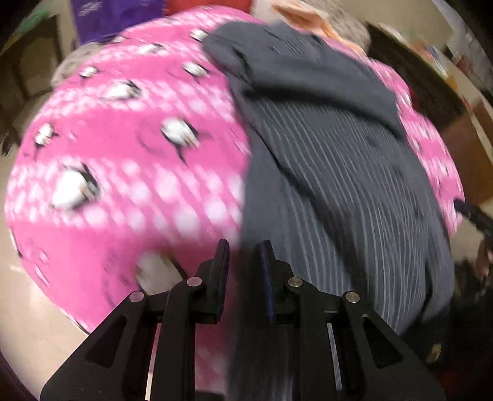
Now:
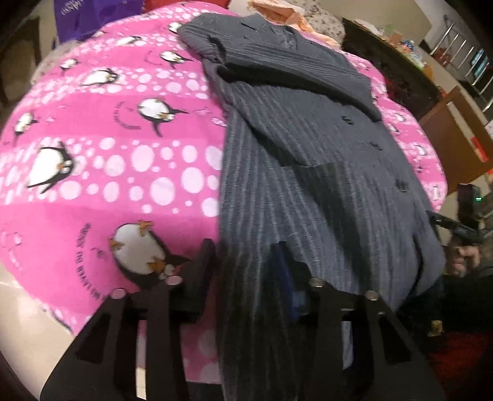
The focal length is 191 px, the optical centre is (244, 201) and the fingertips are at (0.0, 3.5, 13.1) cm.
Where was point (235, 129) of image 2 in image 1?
[257, 155]
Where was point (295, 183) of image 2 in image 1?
[312, 214]
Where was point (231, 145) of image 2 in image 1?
[253, 172]
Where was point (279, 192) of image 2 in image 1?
[296, 223]
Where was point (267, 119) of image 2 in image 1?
[291, 146]
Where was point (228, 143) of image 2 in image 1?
[250, 170]
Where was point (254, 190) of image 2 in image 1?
[273, 220]
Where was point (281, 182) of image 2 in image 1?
[301, 215]
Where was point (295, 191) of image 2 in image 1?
[311, 223]
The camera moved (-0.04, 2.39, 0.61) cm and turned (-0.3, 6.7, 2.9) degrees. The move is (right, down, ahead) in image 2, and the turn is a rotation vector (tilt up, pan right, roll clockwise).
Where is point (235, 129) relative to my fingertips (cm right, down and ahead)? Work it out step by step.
In image 1: (257, 155)
Lens distortion: too large to triangulate
Estimated depth ≈ 16.1 cm
Right of the camera ≈ -0.8 cm
Down from the camera ≈ -6.4 cm
From the fingertips = (right, down, depth) − fingertips = (-0.8, -6.4, 16.1) − (0.0, 3.5, 13.1) = (-0.8, -9.9, 3.0) cm
Between the fingers? no
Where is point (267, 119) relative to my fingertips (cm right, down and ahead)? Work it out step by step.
In image 1: (291, 146)
Lens distortion: too large to triangulate
Estimated depth ≈ 16.7 cm
Right of the camera ≈ 2.3 cm
Down from the camera ≈ -7.7 cm
From the fingertips = (right, down, depth) − fingertips = (2.3, -7.7, 16.7) − (0.0, 3.5, 13.1) = (2.3, -11.2, 3.6) cm
Between the fingers? no
